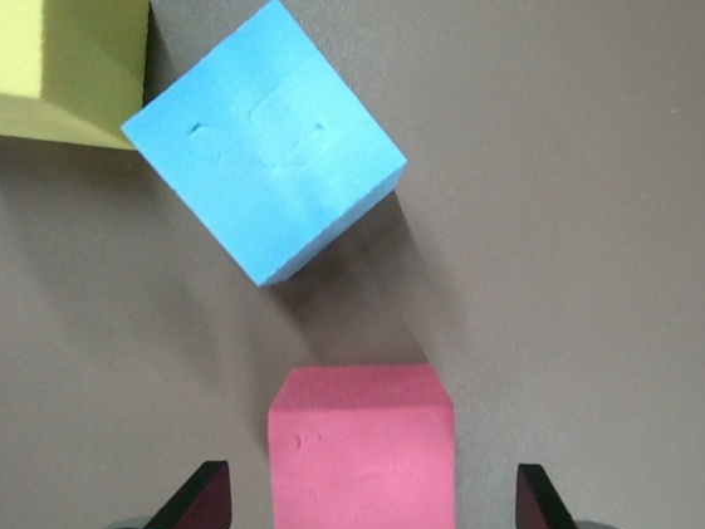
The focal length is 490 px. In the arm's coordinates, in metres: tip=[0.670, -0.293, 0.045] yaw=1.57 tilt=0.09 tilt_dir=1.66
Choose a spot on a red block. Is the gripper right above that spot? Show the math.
Red block: pixel (362, 476)
Going straight down, the gripper lands at: (373, 490)
Error right in the picture ≈ -0.004 m
Error up in the picture ≈ 0.008 m
Picture right, in the arm's axes = (cos(yaw), sin(yaw)) = (cos(1.57), sin(1.57)) = (0.001, 1.000)
Picture up, in the arm's axes = (-sin(yaw), cos(yaw)) = (-1.000, 0.001)
Move = error right × picture right + error up × picture up = -0.004 × (0.001, 1.000) + 0.008 × (-1.000, 0.001) = (-0.008, -0.004) m
Goal = tip + move = (0.670, -0.293) + (-0.008, -0.004) = (0.662, -0.297) m
Length of the move = √((-0.008)² + (-0.004)²) = 0.009 m
Lined up (within 0.02 m)? 0.009 < 0.02, so yes
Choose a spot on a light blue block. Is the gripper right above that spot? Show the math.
Light blue block: pixel (264, 138)
Going straight down, the gripper lands at: (373, 490)
Error right in the picture ≈ -0.030 m
Error up in the picture ≈ 0.114 m
Picture right, in the arm's axes = (cos(yaw), sin(yaw)) = (cos(1.57), sin(1.57)) = (0.001, 1.000)
Picture up, in the arm's axes = (-sin(yaw), cos(yaw)) = (-1.000, 0.001)
Move = error right × picture right + error up × picture up = -0.030 × (0.001, 1.000) + 0.114 × (-1.000, 0.001) = (-0.114, -0.030) m
Goal = tip + move = (0.670, -0.293) + (-0.114, -0.030) = (0.556, -0.323) m
Length of the move = √((-0.114)² + (-0.030)²) = 0.118 m
Lined up (within 0.02 m)? 0.118 ≥ 0.02, so no
